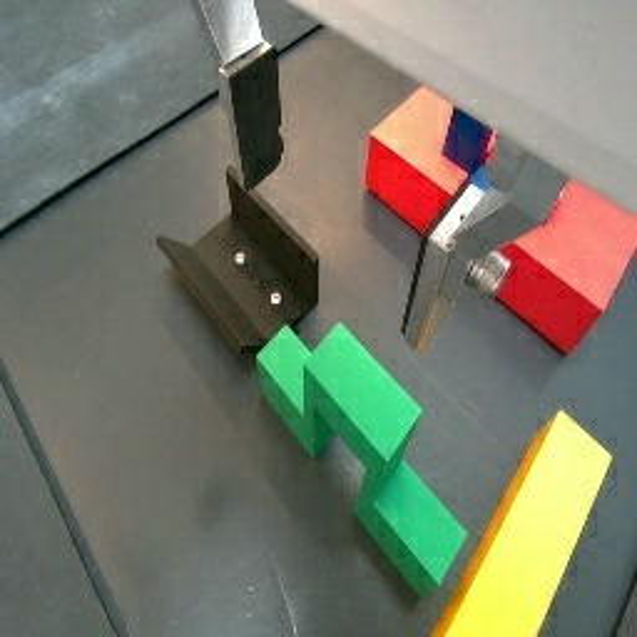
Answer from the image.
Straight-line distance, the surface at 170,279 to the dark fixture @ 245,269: three inches.
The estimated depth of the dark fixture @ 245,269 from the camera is fifteen inches.
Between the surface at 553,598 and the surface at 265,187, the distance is fifteen inches.
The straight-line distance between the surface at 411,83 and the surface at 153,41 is thirteen inches.
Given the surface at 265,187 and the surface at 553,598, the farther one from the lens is the surface at 265,187.
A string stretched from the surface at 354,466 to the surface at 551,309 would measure eight inches.
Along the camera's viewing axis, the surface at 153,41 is eighteen inches out.
